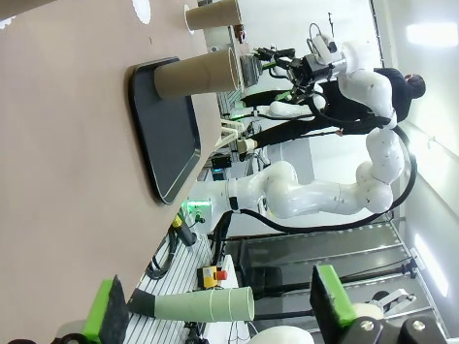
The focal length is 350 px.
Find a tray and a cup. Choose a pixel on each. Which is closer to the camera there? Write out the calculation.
Tray: at (166, 126), depth: about 76.1 cm
Cup: at (212, 72), depth: about 62.2 cm
Compare the depths: 62.2 < 76.1
Closer to the camera: cup
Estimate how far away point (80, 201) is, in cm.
38.7
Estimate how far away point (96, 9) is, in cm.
48.2
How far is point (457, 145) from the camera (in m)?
2.29
